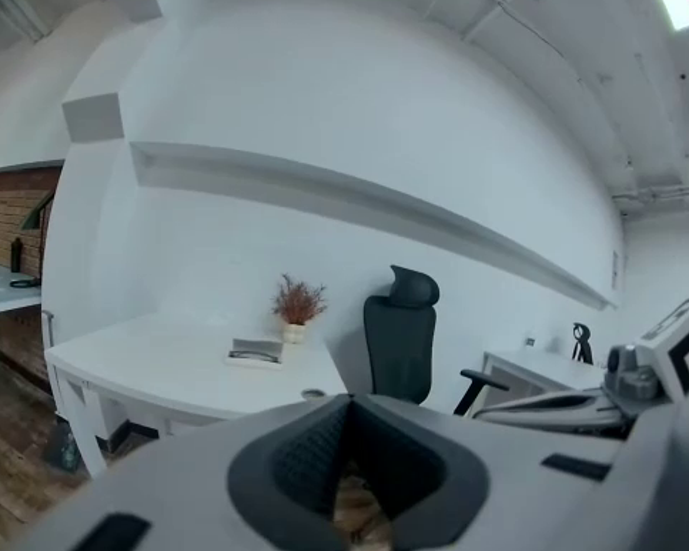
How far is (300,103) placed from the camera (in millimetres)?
811

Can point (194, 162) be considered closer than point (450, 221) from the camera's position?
Yes

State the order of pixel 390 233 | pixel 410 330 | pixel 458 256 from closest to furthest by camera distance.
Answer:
pixel 410 330 < pixel 390 233 < pixel 458 256

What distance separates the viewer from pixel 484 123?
105.3 cm

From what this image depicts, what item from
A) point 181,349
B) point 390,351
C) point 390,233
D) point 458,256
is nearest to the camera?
point 181,349

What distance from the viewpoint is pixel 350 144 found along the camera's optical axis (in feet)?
2.839

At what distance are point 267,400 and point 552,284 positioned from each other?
90.02 inches

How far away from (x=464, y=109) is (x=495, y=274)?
1.071 meters

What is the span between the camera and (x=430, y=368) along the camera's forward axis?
1.002m

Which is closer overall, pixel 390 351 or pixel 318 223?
pixel 390 351

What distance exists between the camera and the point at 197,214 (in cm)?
87.1

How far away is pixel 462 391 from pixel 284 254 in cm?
141.8

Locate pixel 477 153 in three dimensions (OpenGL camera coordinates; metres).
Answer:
(0.748, 0.713, -1.031)

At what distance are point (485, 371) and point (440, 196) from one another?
1193 millimetres

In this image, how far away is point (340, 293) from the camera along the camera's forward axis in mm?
1021

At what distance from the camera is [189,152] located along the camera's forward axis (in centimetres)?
77.5

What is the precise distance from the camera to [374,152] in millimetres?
891

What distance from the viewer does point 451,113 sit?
0.992 m

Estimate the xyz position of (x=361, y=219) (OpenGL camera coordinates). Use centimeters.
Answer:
(8.3, 27.8, -104.3)

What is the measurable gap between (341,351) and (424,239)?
0.741m

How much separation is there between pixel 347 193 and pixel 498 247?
106.1cm

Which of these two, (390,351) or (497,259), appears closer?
(390,351)

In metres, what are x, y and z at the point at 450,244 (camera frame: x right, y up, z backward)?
(0.609, 0.184, -1.165)
